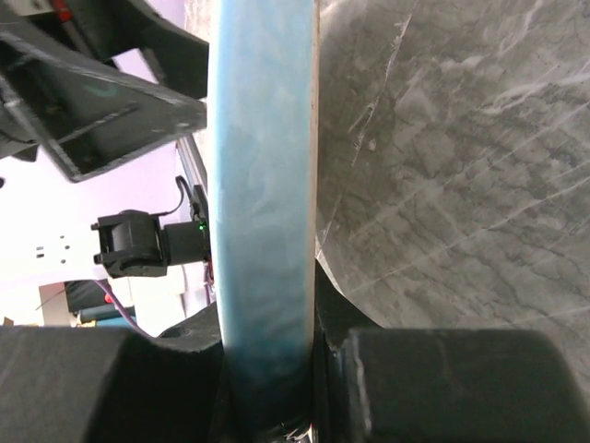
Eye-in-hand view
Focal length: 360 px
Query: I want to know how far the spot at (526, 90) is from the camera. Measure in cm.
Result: 11.6 centimetres
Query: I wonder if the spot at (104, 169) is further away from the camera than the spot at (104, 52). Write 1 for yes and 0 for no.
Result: 0
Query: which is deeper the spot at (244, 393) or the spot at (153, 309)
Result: the spot at (153, 309)
